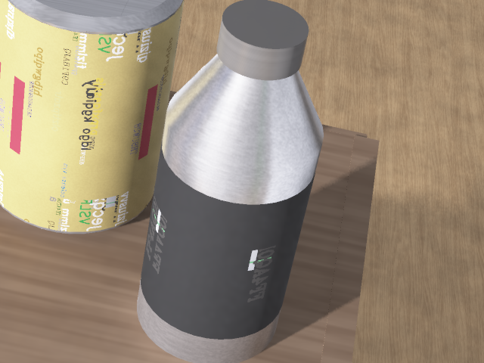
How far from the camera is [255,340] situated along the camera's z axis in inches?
21.09

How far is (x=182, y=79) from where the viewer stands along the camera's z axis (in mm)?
2671

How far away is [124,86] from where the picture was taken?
531 mm

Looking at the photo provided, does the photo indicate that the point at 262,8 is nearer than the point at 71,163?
Yes

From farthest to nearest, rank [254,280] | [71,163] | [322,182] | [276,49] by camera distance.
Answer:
[322,182] → [71,163] → [254,280] → [276,49]

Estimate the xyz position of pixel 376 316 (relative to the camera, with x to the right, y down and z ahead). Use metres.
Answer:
(0.220, 0.221, 2.251)

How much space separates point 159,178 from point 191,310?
0.175ft

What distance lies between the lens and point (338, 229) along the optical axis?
0.610m

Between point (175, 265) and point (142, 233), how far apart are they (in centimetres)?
8.1

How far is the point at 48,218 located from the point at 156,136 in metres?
0.057

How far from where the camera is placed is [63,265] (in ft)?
1.854

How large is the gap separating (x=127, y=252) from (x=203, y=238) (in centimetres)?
8.9

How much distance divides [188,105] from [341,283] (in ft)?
0.451

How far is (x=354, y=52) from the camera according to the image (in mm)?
2838

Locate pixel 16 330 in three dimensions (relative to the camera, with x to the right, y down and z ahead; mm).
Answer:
(-88, 58, 534)

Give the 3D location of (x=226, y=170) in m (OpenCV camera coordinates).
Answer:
(-0.005, -0.004, 0.473)

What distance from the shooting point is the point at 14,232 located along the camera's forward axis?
57.5cm

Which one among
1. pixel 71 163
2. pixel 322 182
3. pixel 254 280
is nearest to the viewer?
pixel 254 280

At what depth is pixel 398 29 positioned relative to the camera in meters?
2.932

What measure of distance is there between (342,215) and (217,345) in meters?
0.115

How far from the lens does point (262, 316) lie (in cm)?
52.8

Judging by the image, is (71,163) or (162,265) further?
(71,163)
